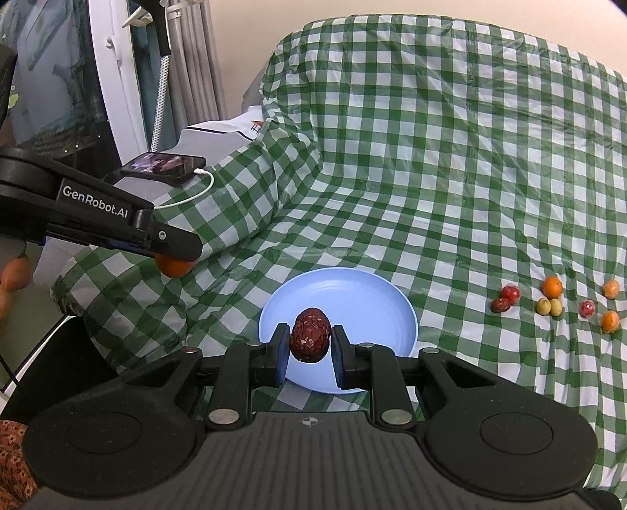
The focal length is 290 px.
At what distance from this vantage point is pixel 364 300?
1.342 feet

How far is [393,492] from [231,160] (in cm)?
53.3

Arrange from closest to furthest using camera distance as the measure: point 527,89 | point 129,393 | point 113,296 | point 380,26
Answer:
point 129,393 → point 113,296 → point 527,89 → point 380,26

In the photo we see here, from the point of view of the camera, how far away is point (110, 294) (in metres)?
0.28

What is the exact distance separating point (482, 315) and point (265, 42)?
1.03 m

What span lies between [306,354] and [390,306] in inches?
11.34

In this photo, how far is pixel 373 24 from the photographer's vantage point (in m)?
0.52

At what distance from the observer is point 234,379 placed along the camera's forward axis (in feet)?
0.24

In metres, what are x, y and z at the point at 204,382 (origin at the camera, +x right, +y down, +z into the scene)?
(-0.035, 0.039, 0.085)

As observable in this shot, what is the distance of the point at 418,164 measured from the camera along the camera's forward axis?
593 millimetres

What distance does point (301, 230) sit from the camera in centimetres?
54.6

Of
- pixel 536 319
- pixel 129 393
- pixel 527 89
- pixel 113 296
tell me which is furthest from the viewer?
pixel 527 89

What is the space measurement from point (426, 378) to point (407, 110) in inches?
25.47

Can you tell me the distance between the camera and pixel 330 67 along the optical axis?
595 millimetres

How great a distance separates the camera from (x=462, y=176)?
559 millimetres

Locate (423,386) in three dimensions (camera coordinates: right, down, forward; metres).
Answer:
(0.035, 0.039, 0.082)

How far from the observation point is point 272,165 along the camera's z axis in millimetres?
554

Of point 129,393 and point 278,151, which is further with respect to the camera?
point 278,151

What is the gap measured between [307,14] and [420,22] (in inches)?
15.71

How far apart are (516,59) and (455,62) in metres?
0.15

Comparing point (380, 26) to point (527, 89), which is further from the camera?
point (380, 26)

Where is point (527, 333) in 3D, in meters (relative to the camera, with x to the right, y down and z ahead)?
(0.314, 0.104, 0.334)

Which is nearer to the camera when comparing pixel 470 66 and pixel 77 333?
pixel 77 333
